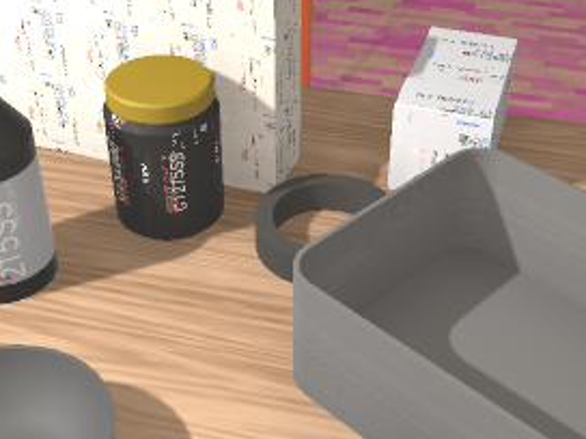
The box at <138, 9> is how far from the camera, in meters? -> 0.637
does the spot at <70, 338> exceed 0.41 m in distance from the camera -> Yes.
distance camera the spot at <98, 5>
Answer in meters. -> 0.646
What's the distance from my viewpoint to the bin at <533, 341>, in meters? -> 0.565
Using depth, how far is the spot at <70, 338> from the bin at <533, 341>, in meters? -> 0.284
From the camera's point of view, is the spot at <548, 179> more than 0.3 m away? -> Yes.
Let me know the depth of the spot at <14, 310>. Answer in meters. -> 0.590
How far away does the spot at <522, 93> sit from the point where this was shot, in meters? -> 2.413
